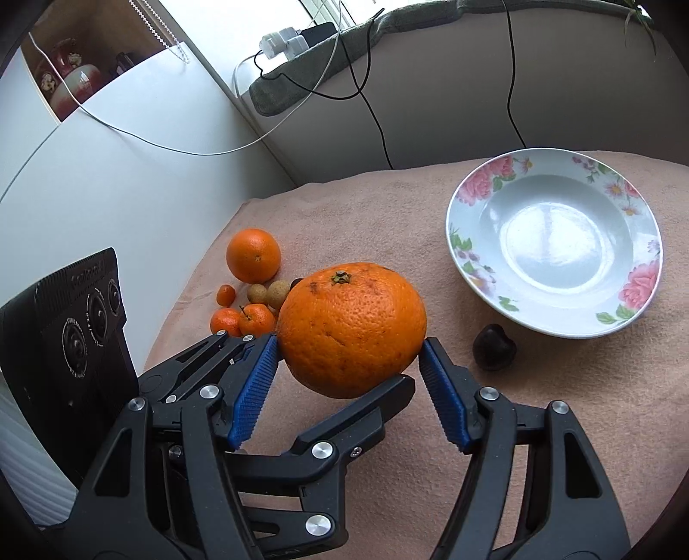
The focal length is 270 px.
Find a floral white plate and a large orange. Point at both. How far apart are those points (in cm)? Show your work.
Floral white plate: pixel (553, 238), depth ≈ 15.8 cm
Large orange: pixel (350, 323), depth ≈ 9.9 cm
Difference in the image plane ≈ 16.6 cm
Depth difference = 15.8 - 9.9 = 5.9 cm
Distance = √(difference in the image plane² + depth difference²) = √(16.6² + 5.9²) = 17.6 cm
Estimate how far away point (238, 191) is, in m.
0.490
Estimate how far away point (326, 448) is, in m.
0.070
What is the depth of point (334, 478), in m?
0.063
